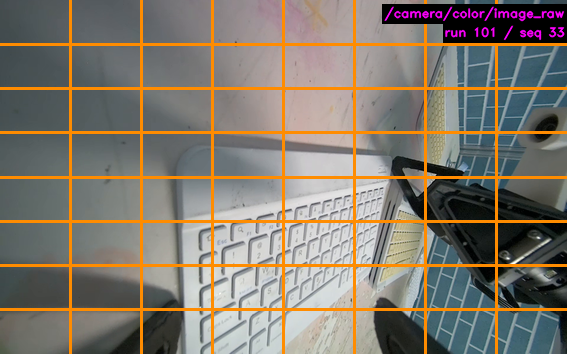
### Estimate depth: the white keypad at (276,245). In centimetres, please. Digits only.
13

